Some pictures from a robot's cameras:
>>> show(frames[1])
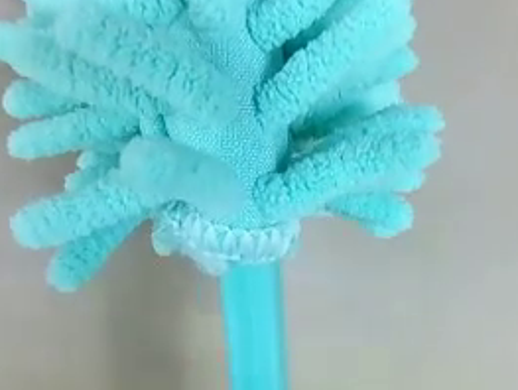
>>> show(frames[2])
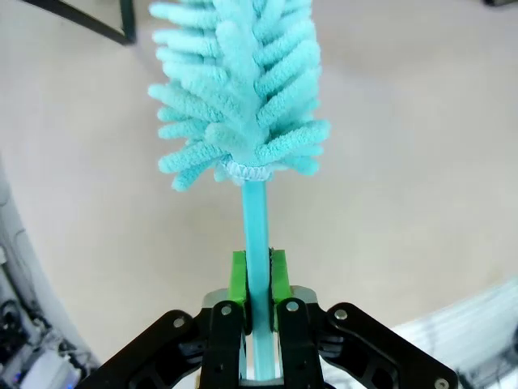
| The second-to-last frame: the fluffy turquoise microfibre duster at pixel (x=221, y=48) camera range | 10.4 cm. |
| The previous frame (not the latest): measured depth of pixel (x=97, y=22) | 10.2 cm. |
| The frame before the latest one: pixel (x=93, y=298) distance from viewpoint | 18.3 cm. |
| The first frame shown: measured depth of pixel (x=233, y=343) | 11.7 cm. |
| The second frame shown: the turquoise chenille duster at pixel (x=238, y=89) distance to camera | 9.7 cm. |
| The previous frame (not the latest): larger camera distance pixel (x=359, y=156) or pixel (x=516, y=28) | Pixel (x=516, y=28). |
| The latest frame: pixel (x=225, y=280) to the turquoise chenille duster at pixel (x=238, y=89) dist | 24.3 cm. |
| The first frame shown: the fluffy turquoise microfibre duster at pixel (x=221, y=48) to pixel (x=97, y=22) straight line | 1.9 cm. |
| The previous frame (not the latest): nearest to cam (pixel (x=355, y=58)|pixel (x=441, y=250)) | Pixel (x=355, y=58). |
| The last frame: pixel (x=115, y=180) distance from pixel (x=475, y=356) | 95.1 cm. |
